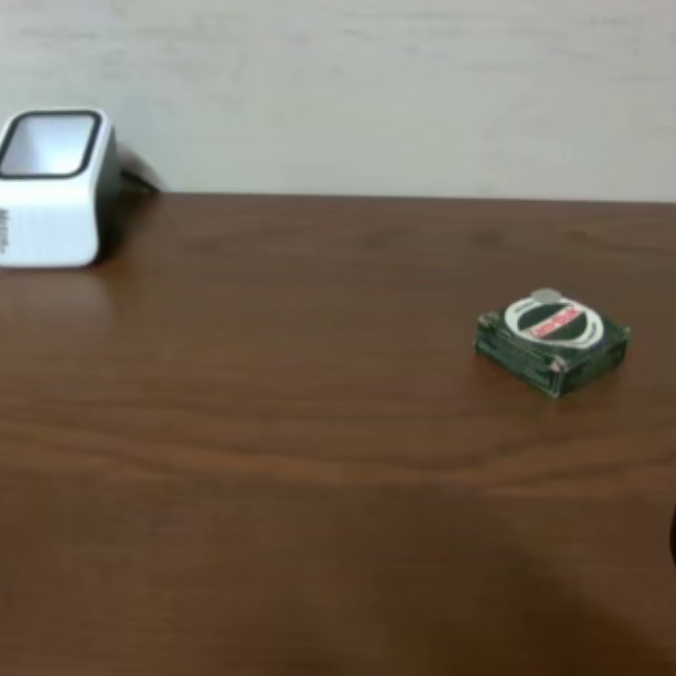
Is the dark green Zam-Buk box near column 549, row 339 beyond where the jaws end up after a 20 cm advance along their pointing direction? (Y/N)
Y
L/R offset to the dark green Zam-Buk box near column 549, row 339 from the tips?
132 mm to the right
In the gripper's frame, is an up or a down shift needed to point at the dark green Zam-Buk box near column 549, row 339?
down
